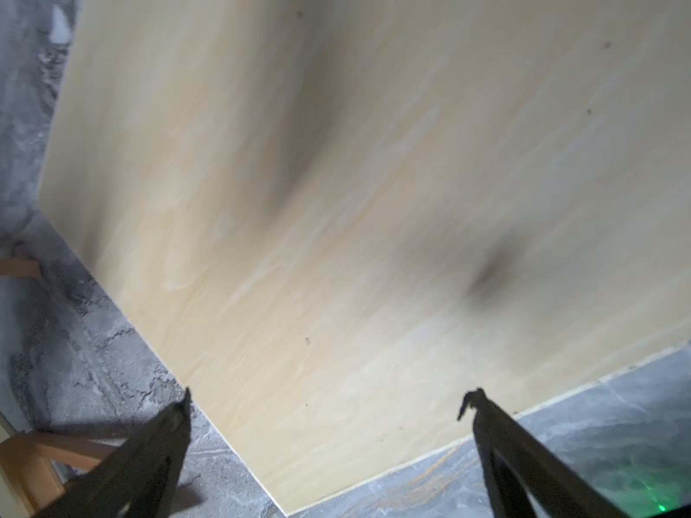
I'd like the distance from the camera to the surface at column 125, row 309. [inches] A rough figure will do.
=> 9 in
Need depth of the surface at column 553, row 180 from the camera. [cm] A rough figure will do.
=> 11 cm
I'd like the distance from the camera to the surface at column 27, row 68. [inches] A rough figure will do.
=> 8 in
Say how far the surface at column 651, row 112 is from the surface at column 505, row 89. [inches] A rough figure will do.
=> 2 in
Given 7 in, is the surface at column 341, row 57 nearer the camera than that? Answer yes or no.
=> Yes
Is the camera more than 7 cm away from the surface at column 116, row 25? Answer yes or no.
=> Yes
